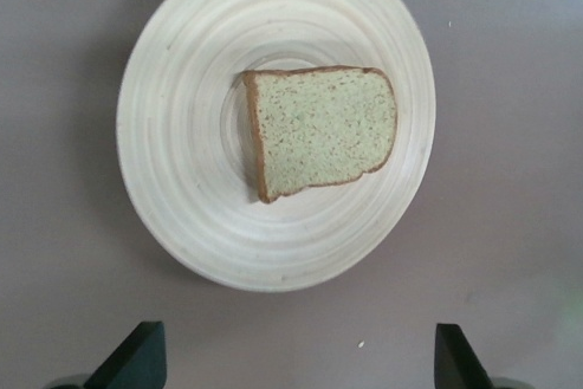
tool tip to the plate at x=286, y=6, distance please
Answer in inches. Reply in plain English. The distance separating the plate from the fingertips is 11.9 in.
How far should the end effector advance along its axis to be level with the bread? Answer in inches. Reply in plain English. For the fingertips to be even with the bread, the arm must advance 10.3 in.
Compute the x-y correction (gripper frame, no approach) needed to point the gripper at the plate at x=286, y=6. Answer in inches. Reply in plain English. The in-plane displacement from the gripper axis to the plate at x=286, y=6 amounts to 1.0 in left and 7.3 in up.
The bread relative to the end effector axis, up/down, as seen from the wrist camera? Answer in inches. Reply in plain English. In the tool frame, the up-or-down offset from the tool line to the bread is 3.5 in up.
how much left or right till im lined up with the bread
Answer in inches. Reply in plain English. Relative to the jaws, the side-to-side position of the bread is 0.2 in right.
